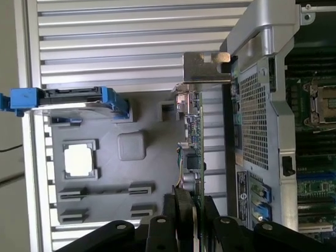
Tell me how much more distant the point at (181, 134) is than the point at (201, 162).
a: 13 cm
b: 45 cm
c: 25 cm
c: 25 cm

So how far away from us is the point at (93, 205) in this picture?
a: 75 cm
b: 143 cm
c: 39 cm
c: 39 cm

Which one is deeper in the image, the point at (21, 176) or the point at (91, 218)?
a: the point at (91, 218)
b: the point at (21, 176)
b: the point at (21, 176)

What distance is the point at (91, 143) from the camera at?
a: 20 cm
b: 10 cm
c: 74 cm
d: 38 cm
d: 38 cm

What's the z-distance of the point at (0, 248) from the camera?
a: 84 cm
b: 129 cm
b: 129 cm

